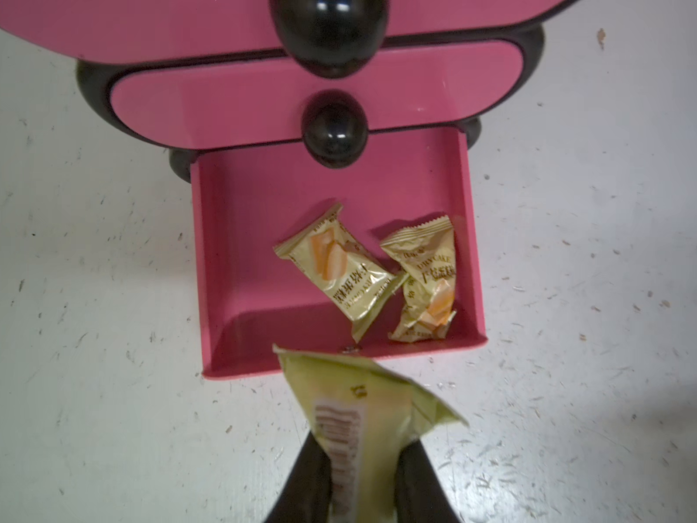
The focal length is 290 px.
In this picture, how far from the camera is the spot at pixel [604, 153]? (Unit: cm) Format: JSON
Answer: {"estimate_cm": 23.2}
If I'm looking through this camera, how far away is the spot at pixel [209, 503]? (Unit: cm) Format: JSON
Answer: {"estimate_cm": 20.1}
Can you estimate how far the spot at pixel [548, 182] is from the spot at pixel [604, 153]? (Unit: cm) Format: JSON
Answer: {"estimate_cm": 5.7}
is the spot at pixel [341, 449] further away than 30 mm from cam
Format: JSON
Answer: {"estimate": true}
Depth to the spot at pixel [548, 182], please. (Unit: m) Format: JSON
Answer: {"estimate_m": 0.229}
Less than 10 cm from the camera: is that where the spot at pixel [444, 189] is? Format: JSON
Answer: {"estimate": false}
